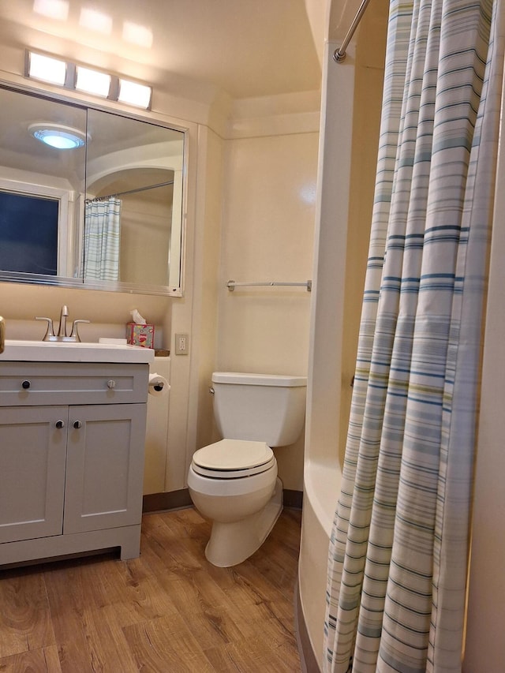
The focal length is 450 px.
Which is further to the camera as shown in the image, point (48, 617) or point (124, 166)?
point (124, 166)

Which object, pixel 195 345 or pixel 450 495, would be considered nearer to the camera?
pixel 450 495

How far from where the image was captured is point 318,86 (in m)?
2.40

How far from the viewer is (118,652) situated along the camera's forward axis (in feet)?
4.39

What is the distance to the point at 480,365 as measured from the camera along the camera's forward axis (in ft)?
2.07

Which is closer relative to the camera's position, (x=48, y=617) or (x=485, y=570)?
(x=485, y=570)

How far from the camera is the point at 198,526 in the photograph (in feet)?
7.29

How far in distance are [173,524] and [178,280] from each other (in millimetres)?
1247

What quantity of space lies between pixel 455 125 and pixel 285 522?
2.08m

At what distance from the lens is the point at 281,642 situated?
1.40m

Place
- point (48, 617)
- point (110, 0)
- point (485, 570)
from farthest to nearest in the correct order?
point (110, 0), point (48, 617), point (485, 570)

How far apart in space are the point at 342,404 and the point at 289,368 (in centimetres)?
75

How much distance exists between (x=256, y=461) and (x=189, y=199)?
56.6 inches

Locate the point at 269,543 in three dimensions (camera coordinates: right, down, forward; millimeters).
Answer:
(78, 946, 2070)

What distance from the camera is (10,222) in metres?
2.09

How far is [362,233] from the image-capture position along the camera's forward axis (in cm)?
180

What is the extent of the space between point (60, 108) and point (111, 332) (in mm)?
1117

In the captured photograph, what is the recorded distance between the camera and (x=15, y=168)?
2113 millimetres

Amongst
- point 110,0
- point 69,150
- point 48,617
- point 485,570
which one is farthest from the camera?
point 69,150

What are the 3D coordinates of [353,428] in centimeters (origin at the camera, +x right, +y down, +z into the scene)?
(20, 18, 89)

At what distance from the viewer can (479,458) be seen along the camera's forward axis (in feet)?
1.99

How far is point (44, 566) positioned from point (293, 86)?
2558mm

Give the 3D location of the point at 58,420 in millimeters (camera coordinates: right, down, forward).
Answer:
(-760, 331, 1774)
